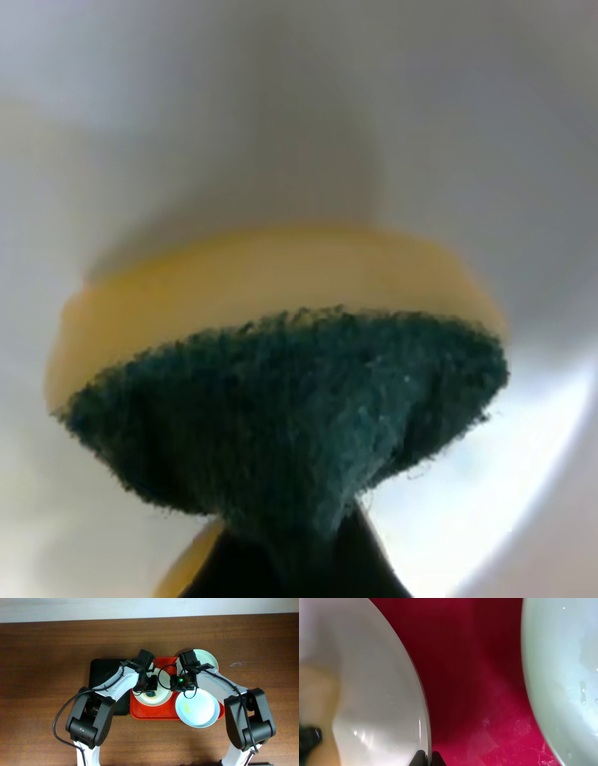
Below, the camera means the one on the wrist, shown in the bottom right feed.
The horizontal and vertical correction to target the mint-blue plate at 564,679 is 2.2 in to the right and 1.9 in up.
